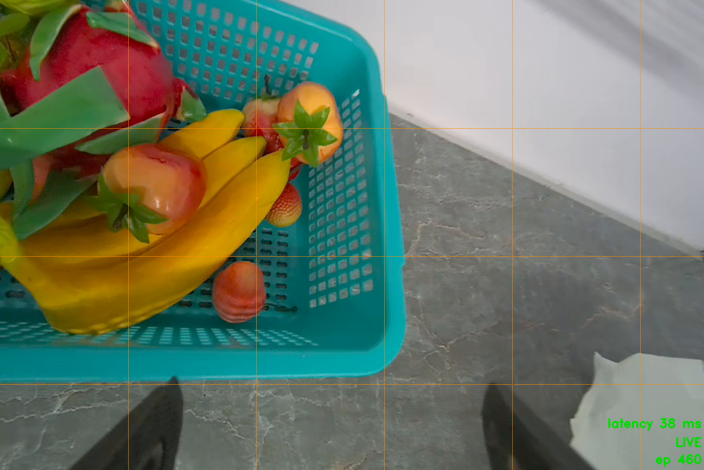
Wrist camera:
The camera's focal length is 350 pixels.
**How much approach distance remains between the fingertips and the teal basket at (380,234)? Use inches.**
6

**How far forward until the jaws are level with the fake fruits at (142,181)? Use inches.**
5

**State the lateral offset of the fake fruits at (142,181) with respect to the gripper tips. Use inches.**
left: 4

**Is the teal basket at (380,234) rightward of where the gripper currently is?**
Yes

